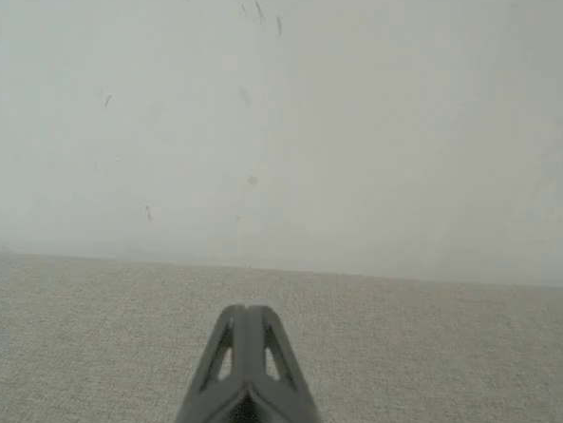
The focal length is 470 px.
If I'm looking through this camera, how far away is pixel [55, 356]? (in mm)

284 mm

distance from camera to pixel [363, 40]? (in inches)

17.5 in

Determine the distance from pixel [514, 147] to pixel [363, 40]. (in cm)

17.9 cm

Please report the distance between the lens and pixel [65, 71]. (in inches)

18.9 in

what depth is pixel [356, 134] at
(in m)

0.482 m

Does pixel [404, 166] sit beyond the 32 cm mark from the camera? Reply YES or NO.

YES

